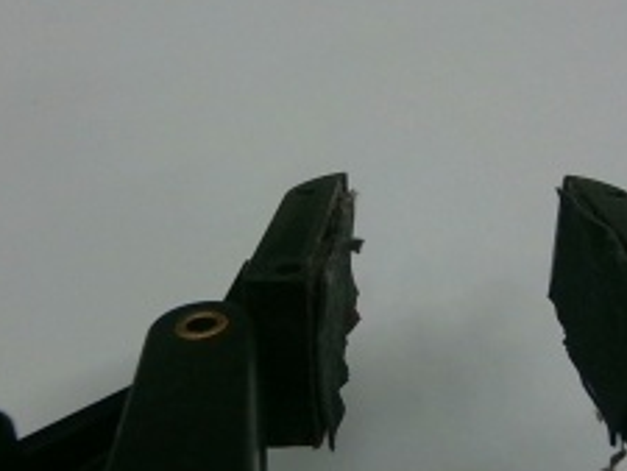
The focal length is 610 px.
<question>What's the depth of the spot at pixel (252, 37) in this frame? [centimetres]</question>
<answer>26.2 centimetres</answer>
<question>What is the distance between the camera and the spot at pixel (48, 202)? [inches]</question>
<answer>8.1 inches</answer>
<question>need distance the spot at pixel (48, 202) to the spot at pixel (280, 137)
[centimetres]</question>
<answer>7.7 centimetres</answer>
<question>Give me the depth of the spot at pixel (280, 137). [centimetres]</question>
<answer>22.2 centimetres</answer>
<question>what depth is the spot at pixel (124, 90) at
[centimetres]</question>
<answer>24.0 centimetres</answer>
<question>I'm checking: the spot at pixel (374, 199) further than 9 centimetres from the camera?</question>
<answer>Yes</answer>
